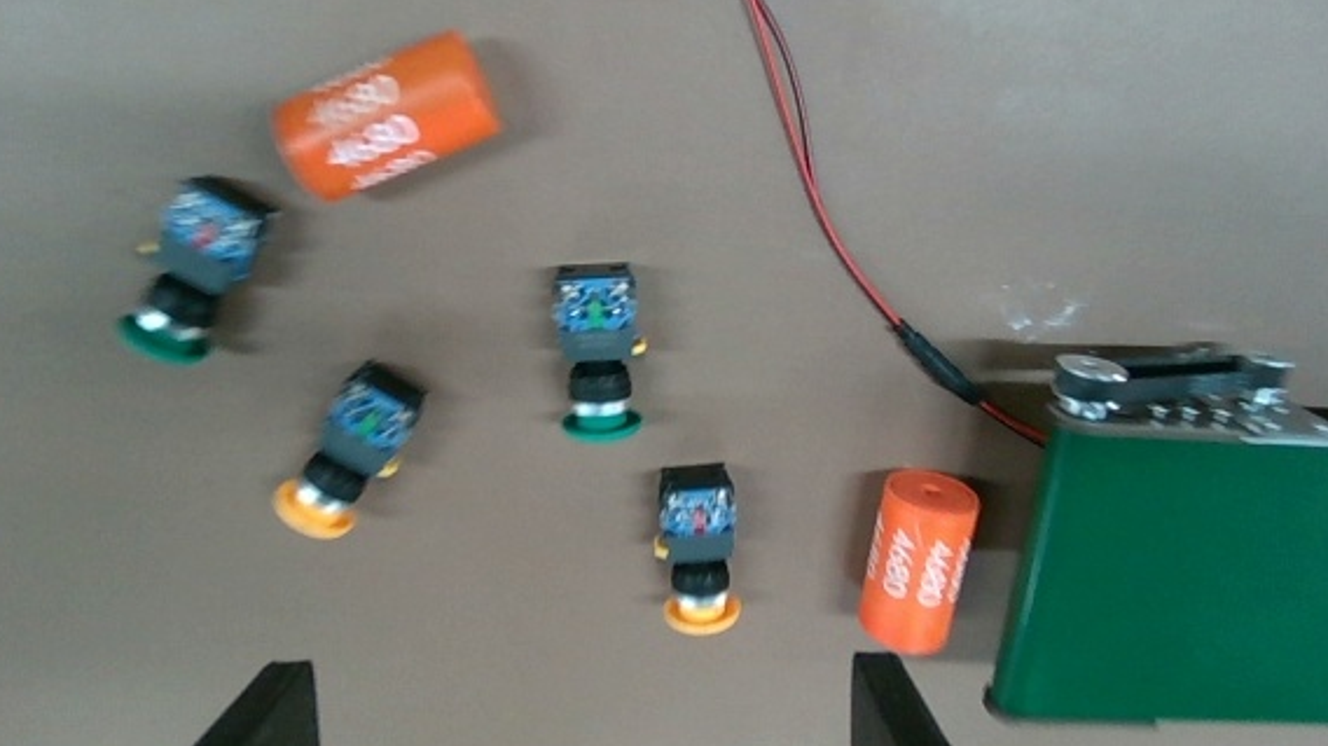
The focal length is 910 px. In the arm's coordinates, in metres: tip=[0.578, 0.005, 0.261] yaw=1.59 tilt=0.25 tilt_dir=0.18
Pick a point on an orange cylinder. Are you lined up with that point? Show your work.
Orange cylinder: pixel (410, 111)
Spot straight below the gripper: (599, 289)
Error right in the image ≈ -0.071 m
Error up in the image ≈ 0.080 m
Image right, in the arm's axes = (cos(yaw), sin(yaw)) = (cos(1.59), sin(1.59)) = (-0.019, 1.000)
Image up, in the arm's axes = (-sin(yaw), cos(yaw)) = (-1.000, -0.019)
Move = error right · image right + error up · image up = -0.071 · (-0.019, 1.000) + 0.080 · (-1.000, -0.019) = (-0.079, -0.073) m
Goal = tip + move = (0.578, 0.005) + (-0.079, -0.073) = (0.499, -0.068) m
Distance to move = √((-0.079)² + (-0.073)²) = 0.108 m
Lined up (within 0.02 m)? 0.108 ≥ 0.02, so no
